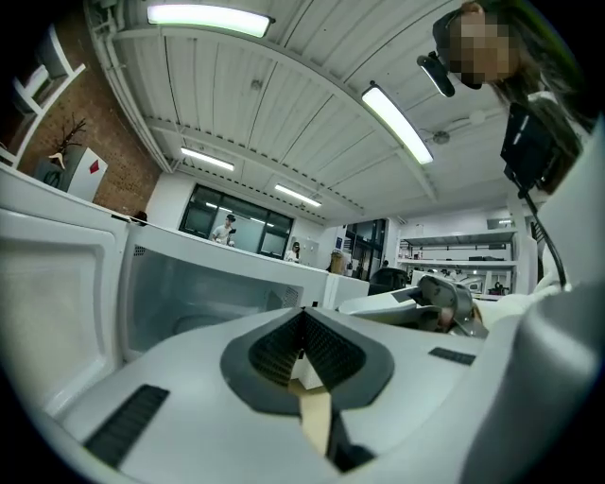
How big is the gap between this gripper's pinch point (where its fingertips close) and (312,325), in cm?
2.0

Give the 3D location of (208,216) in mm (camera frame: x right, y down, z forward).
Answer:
(-2583, -641, 3480)

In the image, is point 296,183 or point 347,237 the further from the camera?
point 347,237

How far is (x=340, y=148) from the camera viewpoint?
1.997 metres

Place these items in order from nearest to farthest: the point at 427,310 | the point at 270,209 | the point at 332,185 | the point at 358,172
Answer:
1. the point at 427,310
2. the point at 358,172
3. the point at 332,185
4. the point at 270,209

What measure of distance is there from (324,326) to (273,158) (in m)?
3.063

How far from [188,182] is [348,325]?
14.846ft

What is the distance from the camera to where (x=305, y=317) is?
3.90 inches

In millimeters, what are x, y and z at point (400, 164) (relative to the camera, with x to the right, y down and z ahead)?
(1604, -1237, 1905)

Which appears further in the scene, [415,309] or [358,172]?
[358,172]

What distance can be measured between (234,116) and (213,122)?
45.8cm

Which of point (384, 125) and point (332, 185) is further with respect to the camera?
point (332, 185)

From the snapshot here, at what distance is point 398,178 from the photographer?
7.259 feet

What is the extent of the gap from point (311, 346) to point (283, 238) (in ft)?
14.434

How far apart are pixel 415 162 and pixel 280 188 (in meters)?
2.604

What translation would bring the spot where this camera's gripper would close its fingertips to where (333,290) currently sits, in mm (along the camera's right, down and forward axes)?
(49, 40, 140)

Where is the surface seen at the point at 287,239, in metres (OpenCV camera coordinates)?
(-0.462, -0.019, 4.479)

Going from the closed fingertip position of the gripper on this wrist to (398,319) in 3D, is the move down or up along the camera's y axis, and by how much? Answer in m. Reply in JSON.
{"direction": "down", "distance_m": 0.022}

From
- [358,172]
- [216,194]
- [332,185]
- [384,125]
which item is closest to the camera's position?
[384,125]

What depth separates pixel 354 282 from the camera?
262 mm

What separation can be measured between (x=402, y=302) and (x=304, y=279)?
166 millimetres

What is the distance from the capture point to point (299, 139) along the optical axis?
1995 millimetres

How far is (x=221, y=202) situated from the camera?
3660 mm

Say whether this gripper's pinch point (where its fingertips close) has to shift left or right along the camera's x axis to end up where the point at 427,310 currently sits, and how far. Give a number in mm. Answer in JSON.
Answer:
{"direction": "right", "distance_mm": 118}

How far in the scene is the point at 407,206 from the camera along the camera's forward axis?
9.062 feet

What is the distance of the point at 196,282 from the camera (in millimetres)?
378

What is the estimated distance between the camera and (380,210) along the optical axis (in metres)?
3.546
